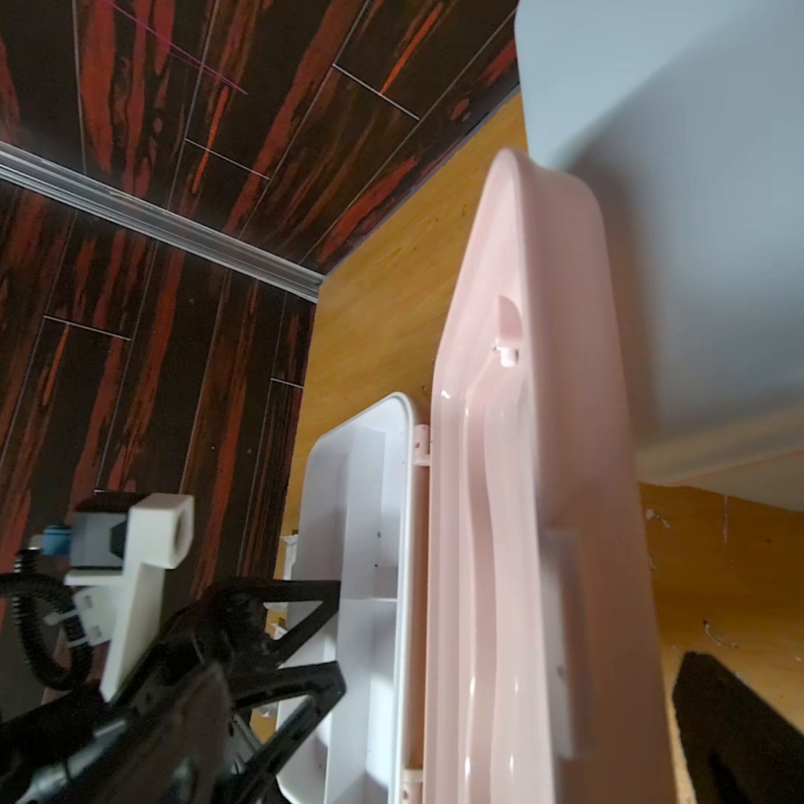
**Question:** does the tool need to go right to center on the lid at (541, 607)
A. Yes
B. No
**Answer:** A. Yes

